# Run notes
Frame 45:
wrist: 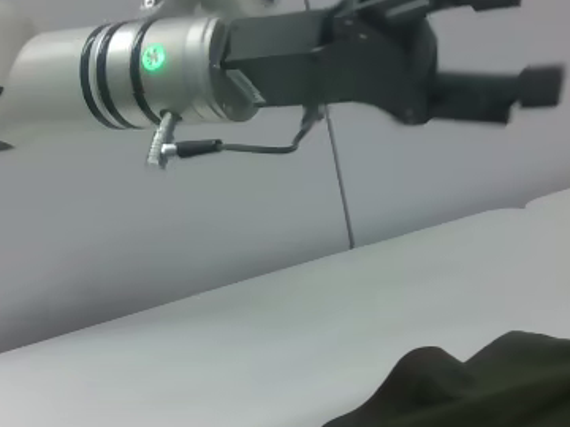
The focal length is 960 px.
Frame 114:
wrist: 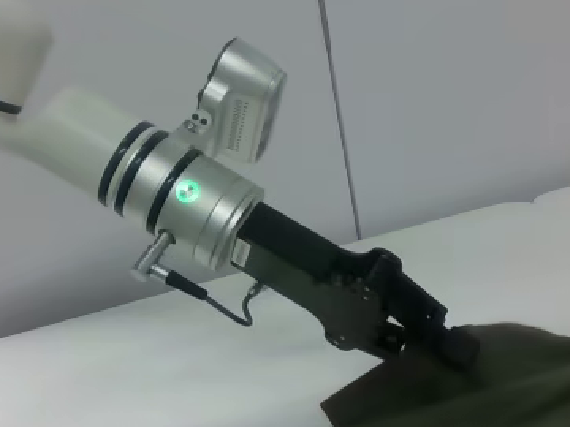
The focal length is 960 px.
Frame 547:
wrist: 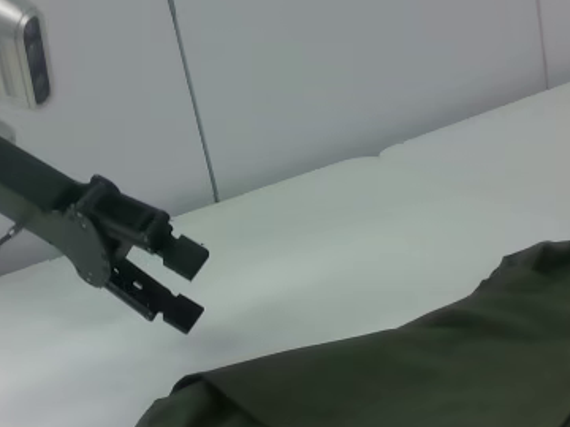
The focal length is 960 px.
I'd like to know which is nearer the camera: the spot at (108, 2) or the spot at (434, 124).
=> spot at (108, 2)
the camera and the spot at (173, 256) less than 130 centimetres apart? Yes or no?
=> yes
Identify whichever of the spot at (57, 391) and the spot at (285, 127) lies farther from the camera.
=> spot at (285, 127)
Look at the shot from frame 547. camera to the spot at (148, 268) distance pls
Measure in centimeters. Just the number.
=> 78.9
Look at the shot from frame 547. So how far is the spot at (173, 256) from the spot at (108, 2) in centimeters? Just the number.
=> 37.9
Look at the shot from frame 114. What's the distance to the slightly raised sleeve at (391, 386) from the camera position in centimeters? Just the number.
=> 57.7
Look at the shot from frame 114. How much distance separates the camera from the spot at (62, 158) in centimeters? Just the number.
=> 55.1
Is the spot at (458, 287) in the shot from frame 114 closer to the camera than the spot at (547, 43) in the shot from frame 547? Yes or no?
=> yes
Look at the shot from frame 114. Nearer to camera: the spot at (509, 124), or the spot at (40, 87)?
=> spot at (40, 87)
